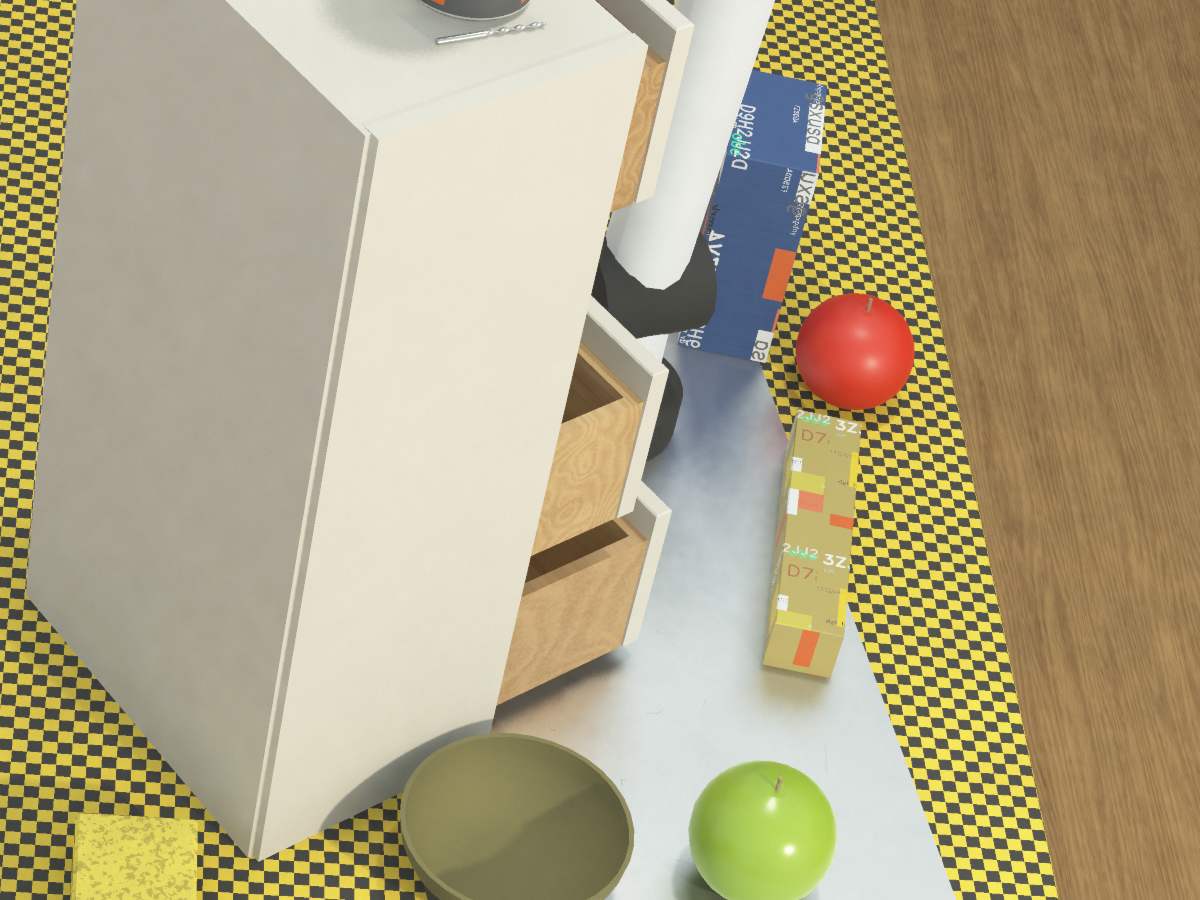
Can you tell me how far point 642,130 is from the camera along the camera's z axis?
1.704 meters

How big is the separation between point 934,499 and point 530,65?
2.260 feet

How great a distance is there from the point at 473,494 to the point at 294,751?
0.588 feet

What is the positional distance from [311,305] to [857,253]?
817 millimetres

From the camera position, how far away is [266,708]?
1809 millimetres

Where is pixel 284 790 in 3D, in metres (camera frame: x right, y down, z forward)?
(-0.173, 0.187, 1.856)

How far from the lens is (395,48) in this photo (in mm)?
1591

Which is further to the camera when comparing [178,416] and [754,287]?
[754,287]

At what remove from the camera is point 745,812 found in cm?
188.0

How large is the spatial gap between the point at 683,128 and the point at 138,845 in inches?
20.79

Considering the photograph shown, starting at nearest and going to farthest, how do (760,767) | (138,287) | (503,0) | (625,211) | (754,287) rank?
(503,0), (138,287), (760,767), (625,211), (754,287)

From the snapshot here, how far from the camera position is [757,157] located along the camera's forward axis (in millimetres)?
2160

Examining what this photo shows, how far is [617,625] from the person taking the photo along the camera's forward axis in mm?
2023

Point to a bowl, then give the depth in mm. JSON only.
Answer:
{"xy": [515, 822], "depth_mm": 1935}

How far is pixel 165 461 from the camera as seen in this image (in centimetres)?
180.3

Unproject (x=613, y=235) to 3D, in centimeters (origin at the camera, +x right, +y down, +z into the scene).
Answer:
(0.8, -13.2, 208.2)

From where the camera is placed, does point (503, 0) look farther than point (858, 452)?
No

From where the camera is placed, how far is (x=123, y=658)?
1927mm
